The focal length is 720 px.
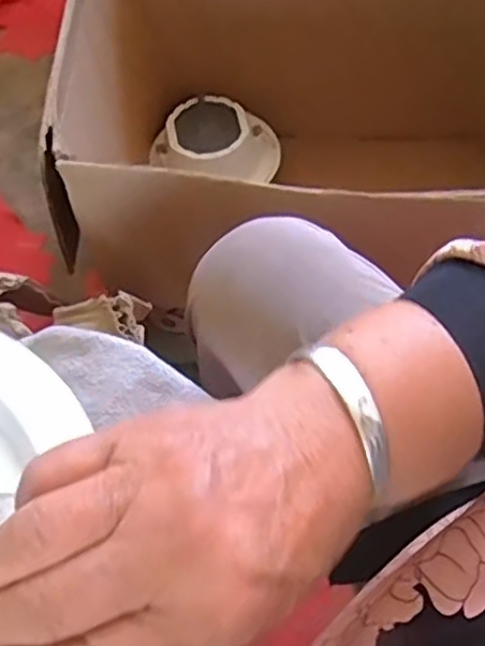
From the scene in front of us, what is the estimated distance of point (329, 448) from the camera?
0.770ft

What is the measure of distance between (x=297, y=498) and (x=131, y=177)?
447 millimetres

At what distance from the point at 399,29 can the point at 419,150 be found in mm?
187

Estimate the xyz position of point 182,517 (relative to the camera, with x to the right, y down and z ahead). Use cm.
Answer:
(-1.6, 5.4, 19.6)

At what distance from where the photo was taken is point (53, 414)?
10.48 inches

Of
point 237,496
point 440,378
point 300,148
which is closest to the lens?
point 237,496

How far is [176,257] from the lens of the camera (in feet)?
2.10

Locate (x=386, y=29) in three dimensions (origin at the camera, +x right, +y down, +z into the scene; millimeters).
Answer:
(190, -383, 950)

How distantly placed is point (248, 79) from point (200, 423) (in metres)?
0.88

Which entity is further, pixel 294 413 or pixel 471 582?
pixel 471 582

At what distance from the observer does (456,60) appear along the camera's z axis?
0.95 m

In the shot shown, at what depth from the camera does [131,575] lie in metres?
0.19

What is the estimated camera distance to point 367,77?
1007 mm

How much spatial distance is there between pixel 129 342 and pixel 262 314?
82 millimetres

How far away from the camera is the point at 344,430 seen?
0.24m

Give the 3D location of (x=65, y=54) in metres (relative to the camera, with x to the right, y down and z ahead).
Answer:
(-0.170, -0.260, 0.722)

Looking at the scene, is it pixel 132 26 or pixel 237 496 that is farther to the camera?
pixel 132 26

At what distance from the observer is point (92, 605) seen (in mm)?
193

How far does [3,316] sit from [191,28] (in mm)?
536

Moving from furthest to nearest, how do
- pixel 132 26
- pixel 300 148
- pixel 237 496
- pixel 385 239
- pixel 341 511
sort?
pixel 300 148, pixel 132 26, pixel 385 239, pixel 341 511, pixel 237 496

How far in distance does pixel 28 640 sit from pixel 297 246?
12.13 inches

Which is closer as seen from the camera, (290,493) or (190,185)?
(290,493)

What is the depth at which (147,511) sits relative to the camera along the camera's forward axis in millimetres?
198
